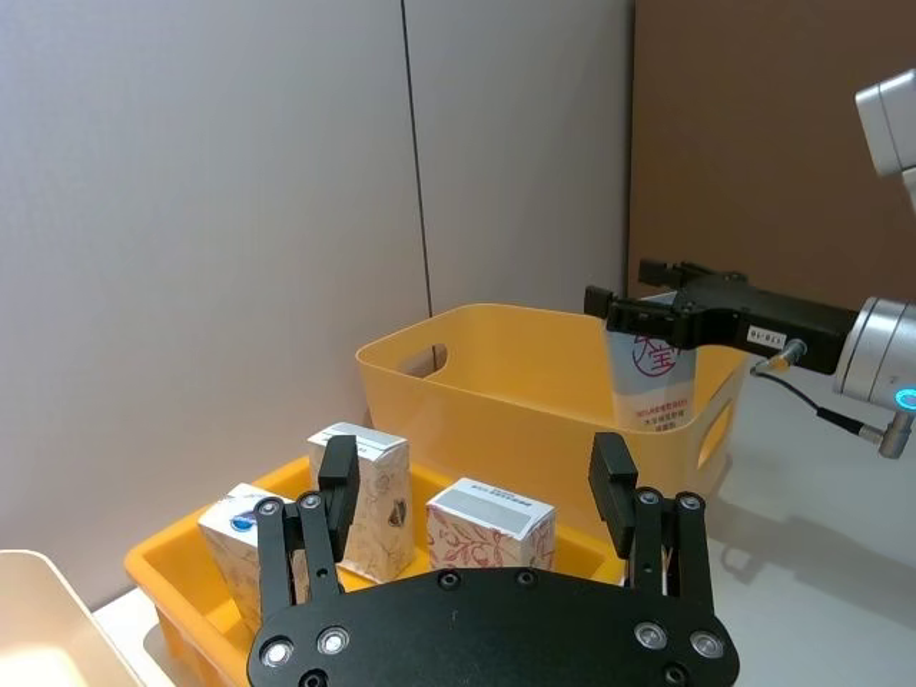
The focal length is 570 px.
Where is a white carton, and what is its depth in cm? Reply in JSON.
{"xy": [379, 543], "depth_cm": 37.6}
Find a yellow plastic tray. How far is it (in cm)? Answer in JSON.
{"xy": [513, 408], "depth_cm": 39.1}
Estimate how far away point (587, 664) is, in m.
0.118
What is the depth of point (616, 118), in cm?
81.2
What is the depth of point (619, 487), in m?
0.165
